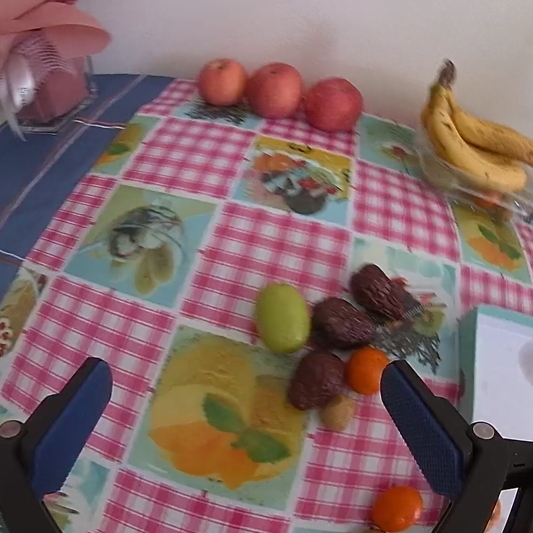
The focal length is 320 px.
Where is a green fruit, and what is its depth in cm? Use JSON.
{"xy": [283, 321], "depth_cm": 21.1}
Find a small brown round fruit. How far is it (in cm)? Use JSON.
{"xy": [339, 411], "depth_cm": 18.9}
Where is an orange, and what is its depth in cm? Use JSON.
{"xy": [397, 506], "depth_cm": 14.6}
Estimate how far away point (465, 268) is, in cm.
27.1
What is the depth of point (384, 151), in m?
0.375
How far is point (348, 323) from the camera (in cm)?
21.6
